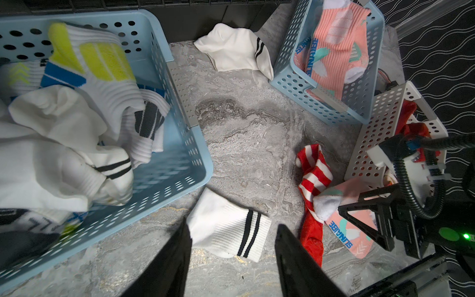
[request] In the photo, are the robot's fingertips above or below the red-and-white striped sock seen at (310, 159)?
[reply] Below
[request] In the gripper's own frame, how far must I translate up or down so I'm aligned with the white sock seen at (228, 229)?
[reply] 15.7 cm down
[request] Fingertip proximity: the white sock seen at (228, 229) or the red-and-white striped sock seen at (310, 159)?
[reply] The white sock
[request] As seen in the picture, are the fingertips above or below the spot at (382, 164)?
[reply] Below
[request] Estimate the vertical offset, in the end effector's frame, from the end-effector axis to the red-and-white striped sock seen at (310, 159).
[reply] 9.7 cm down
